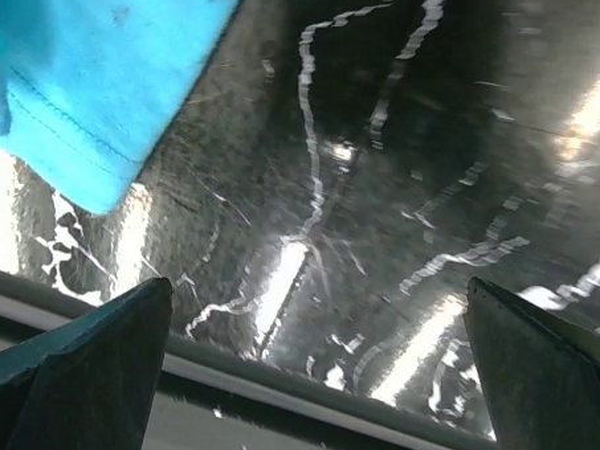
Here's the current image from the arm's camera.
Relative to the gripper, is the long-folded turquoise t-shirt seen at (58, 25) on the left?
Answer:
yes
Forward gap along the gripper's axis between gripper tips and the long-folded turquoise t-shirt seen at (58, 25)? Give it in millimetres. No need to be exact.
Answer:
39
